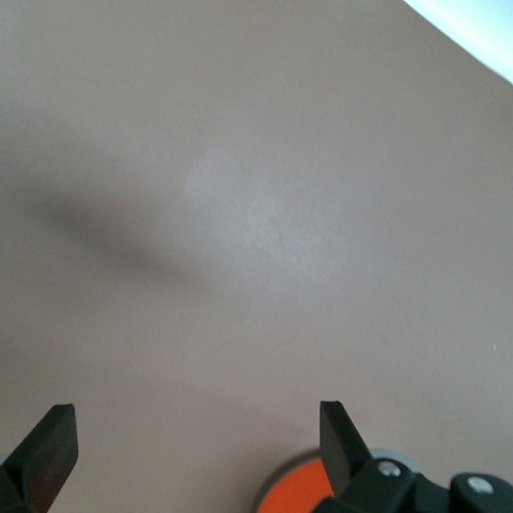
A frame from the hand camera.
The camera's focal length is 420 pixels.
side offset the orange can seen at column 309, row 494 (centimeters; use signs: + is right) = 9
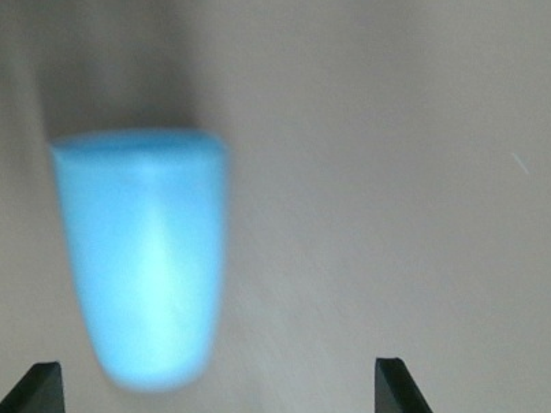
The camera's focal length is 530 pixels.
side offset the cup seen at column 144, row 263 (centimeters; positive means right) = -3
